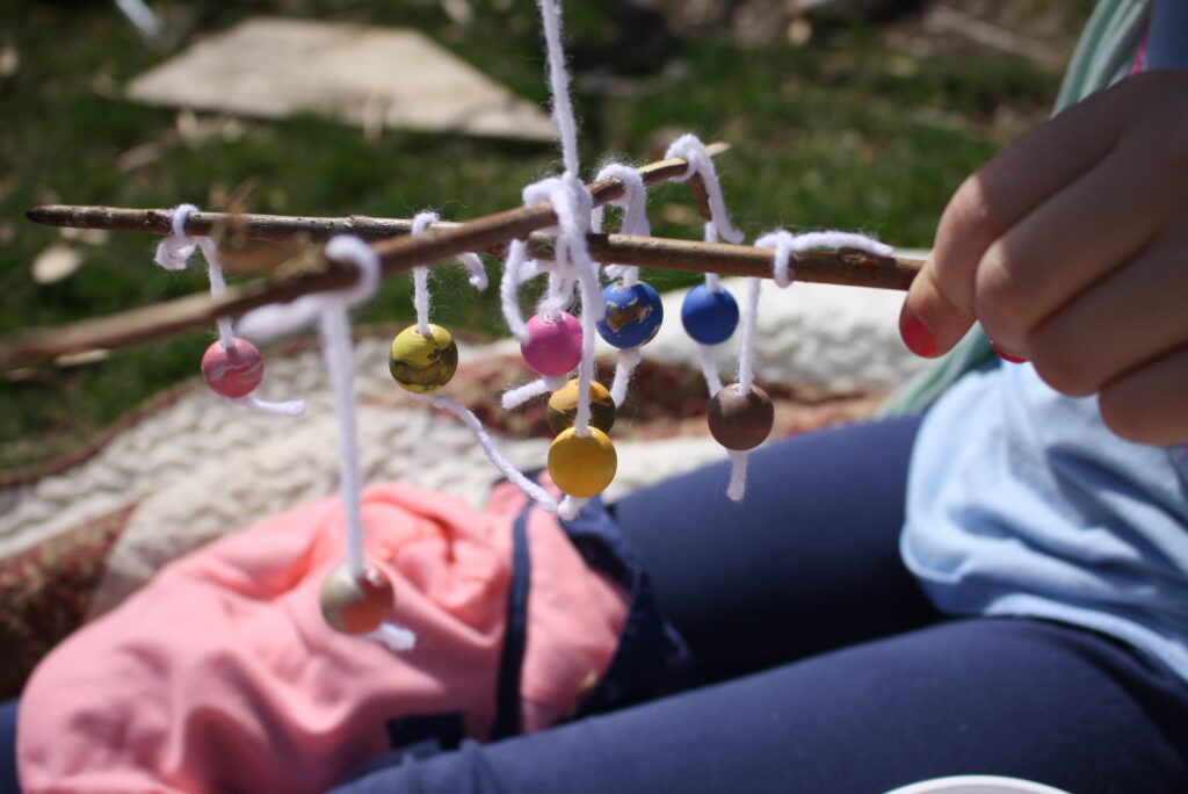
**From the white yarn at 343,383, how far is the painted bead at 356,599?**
53mm

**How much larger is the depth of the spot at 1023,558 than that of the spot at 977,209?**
119mm

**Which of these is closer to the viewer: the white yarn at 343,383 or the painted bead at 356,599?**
The white yarn

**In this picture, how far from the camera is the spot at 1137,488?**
336mm

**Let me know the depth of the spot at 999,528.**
365mm

